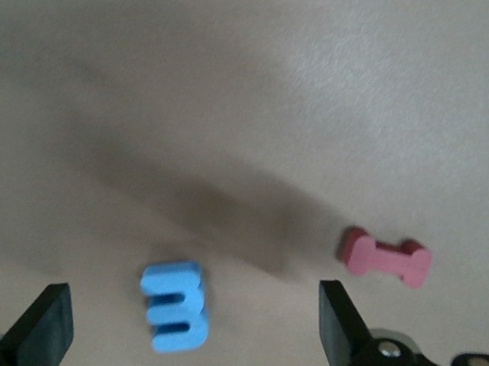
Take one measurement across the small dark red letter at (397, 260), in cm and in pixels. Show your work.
Actual size ≈ 3.6 cm
Opposite edges: (338, 246), (430, 268)
Size in pixels = √((430 - 338)² + (268 - 246)²) = 95 px
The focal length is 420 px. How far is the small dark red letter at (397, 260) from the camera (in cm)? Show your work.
Distance = focal length · actual size / size in pixels = 420 · 3.6 / 95 = 15.9 cm
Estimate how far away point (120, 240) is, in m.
0.169
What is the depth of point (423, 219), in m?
0.165
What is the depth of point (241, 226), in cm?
16.7
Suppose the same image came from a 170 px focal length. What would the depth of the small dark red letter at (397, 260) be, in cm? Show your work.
Distance = focal length · actual size / size in pixels = 170 · 3.6 / 95 = 6.4 cm
